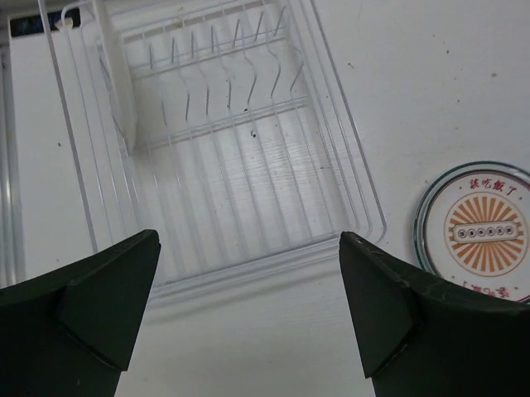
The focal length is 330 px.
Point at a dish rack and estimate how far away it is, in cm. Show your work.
Position in the image: (242, 163)
Edge pixels: (79, 159), (346, 102)
Size in pixels = sqrt((346 - 79)^2 + (159 - 102)^2) = 273 px
True size ≈ 39.3 cm
Distance = focal length * true size / size in pixels = 330 * 39.3 / 273 = 47.5 cm
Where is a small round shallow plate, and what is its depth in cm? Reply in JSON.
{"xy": [474, 211], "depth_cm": 42.9}
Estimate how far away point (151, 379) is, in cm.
43.3
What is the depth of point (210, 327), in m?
0.44
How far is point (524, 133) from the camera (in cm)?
44.7
